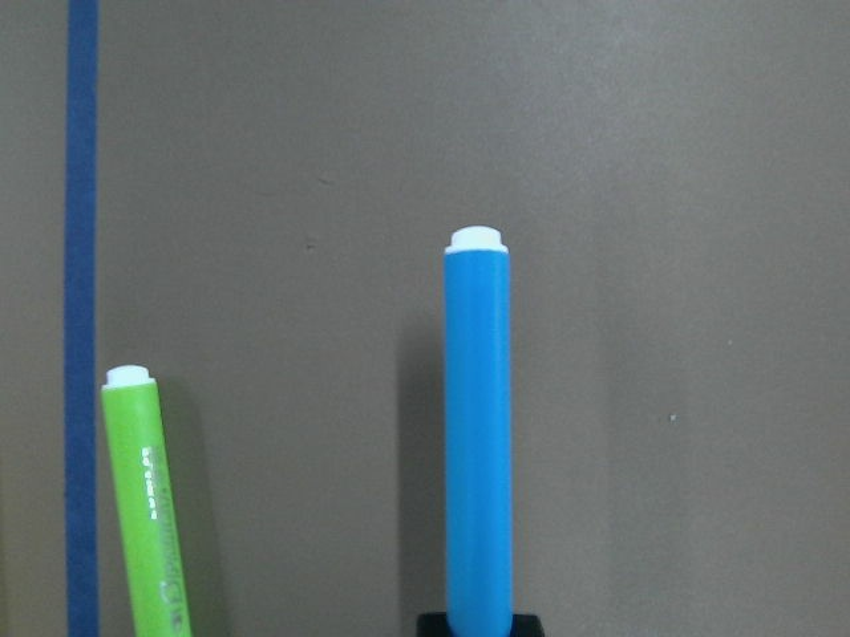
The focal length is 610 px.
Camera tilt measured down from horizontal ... 87 deg
